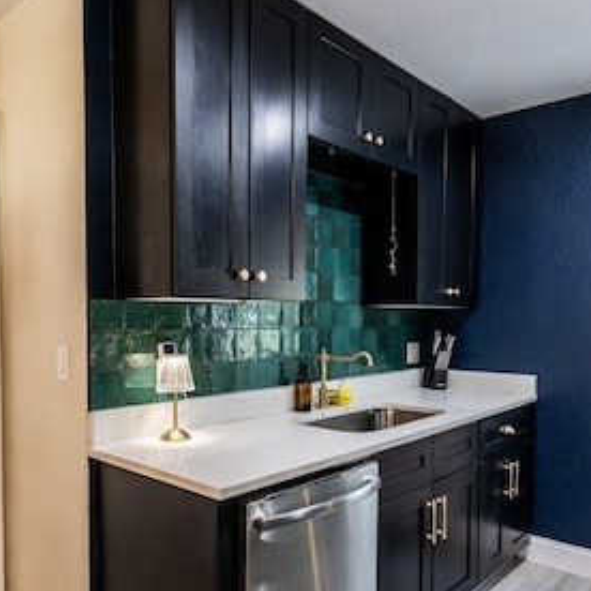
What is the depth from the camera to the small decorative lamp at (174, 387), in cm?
195.7
